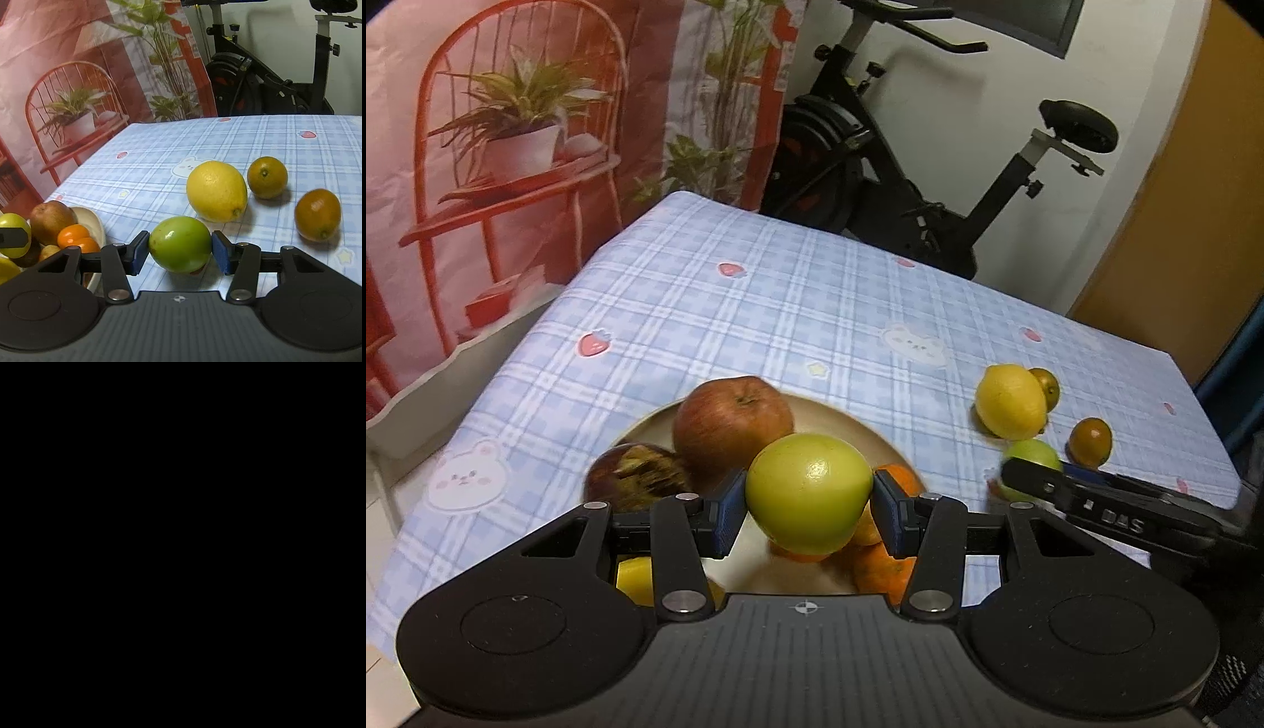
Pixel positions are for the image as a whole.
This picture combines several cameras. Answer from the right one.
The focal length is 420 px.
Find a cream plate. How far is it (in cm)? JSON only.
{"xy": [658, 423], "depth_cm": 22.3}
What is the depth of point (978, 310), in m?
0.457
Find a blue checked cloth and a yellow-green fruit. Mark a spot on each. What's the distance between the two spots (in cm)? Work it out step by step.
Blue checked cloth: pixel (786, 312), depth ≈ 36.3 cm
Yellow-green fruit: pixel (810, 491), depth ≈ 12.8 cm
Gap in the image plane ≈ 9.4 cm
Depth gap = 36.3 − 12.8 = 23.5 cm
Straight-line distance = √(gap in the image plane² + depth gap²) = √(9.4² + 23.5²) = 25.3 cm
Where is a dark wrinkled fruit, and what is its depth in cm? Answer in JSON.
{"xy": [629, 475], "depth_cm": 15.8}
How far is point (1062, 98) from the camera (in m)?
0.857
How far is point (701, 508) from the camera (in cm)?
10.5
